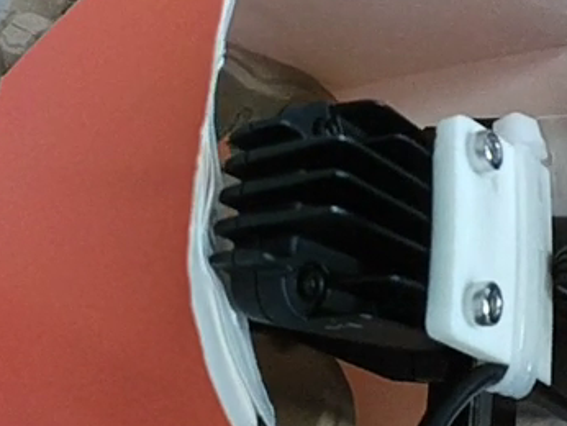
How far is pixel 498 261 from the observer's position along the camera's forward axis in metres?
0.086

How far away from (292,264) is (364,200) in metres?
0.013

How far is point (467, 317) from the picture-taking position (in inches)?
3.13

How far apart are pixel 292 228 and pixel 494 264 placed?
0.036m

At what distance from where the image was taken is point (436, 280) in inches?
3.07

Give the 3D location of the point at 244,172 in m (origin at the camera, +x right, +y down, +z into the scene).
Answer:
(-0.006, -0.006, 0.082)

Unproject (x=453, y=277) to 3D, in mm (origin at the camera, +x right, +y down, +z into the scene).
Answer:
(24, 9, 78)

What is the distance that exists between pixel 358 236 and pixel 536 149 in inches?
2.08

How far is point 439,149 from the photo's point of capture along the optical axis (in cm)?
8.4

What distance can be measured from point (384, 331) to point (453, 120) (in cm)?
3.5

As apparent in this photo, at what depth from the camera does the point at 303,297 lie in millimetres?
74

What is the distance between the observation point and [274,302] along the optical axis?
0.074 metres

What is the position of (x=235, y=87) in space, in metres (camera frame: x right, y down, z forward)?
(-0.020, -0.051, 0.224)

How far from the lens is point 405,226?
79mm

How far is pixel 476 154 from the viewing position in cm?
8.6

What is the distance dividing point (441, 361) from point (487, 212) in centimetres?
2.7

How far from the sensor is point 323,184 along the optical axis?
0.240 ft
